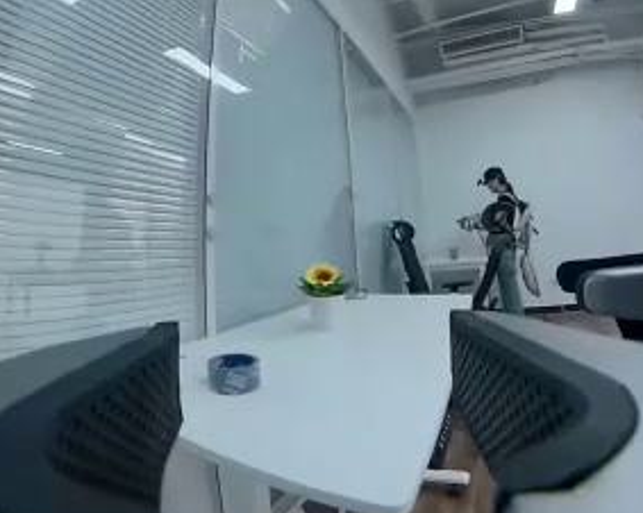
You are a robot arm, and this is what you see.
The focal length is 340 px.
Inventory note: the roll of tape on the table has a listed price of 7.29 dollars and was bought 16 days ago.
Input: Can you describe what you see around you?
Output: I'm in a bright room with white walls and a row of glass panels, one of them with blinds, along the left side. In front of my gripper's two dark jaws is a white table with a roll of tape and a small potted flower on it. In the background, a person in a dark cap stands wearing some equipment.
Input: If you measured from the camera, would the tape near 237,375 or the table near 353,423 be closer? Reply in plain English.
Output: Closer: the table
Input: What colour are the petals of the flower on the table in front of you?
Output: Yellow
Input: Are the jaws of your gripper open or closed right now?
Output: Open
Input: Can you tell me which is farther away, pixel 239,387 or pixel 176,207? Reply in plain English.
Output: That would be pixel 176,207.
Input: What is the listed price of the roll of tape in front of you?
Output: 7.29 dollars
